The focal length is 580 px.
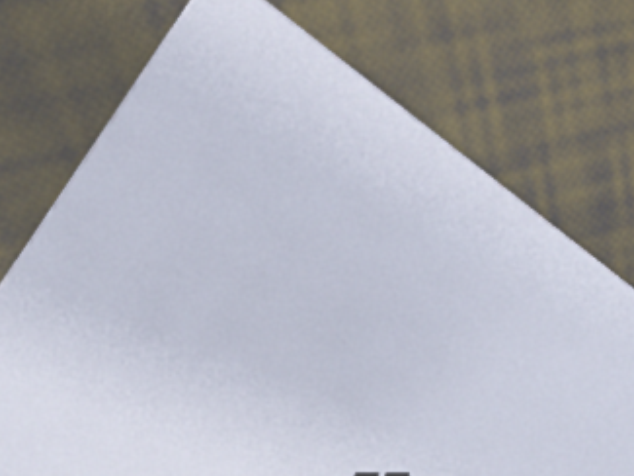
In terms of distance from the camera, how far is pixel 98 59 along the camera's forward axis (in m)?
0.143

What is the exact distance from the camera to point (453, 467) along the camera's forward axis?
0.445 ft

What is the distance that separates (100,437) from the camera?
5.09 inches

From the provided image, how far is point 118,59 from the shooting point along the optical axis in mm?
143

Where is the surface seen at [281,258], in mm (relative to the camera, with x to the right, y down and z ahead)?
(-7, 5, 125)

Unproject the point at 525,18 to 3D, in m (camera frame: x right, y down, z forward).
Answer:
(0.054, -0.056, 0.145)

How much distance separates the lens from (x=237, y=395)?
0.130 metres

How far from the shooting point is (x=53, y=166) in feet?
0.479

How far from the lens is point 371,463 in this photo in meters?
0.134

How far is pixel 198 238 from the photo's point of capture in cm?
12.4
